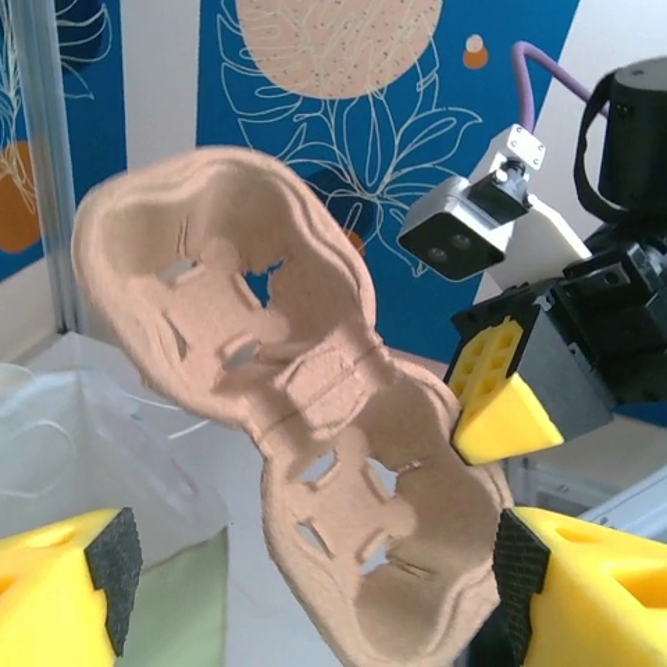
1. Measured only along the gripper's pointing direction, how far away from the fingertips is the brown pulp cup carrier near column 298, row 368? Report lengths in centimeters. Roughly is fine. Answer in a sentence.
In the pointing direction, the distance still to close between the jaws and the brown pulp cup carrier near column 298, row 368 is 11 cm.
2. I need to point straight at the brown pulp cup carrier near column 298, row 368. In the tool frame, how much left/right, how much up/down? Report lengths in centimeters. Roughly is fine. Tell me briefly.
Move 1 cm to the left and 3 cm down.
